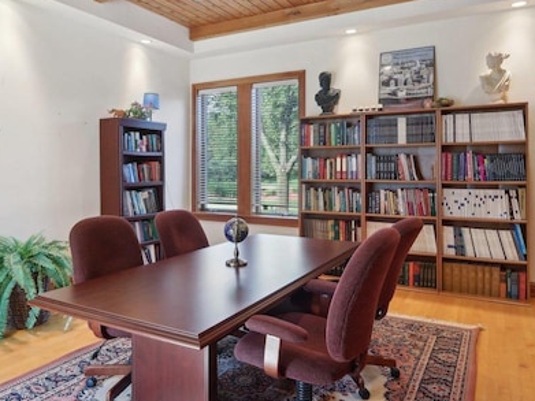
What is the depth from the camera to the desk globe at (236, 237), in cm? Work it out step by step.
Opposite edges: (236, 216), (236, 268)
True size across the view ~ 30.5 cm
Size in the image = 268 - 216 = 52 px
Focal length ~ 430 px
Distance = focal length * true size / size in the image = 430 * 30.5 / 52 = 252.2 cm
